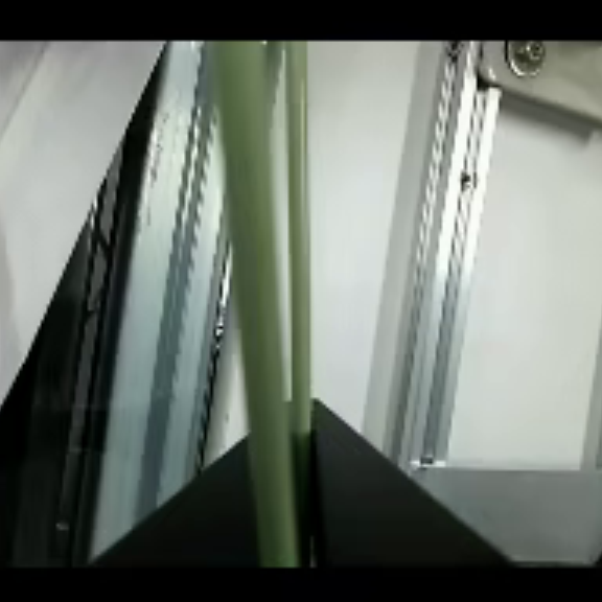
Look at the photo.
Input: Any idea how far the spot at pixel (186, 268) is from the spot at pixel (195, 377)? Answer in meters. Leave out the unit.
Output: 0.041
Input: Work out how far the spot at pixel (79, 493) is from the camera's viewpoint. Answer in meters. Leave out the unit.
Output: 0.264
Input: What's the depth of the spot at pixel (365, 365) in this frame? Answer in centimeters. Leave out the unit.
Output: 30.9
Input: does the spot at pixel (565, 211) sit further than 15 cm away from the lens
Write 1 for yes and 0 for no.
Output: 1
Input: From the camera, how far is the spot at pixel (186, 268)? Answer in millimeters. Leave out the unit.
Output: 275
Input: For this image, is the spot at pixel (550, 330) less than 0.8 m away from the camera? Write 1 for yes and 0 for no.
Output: 1
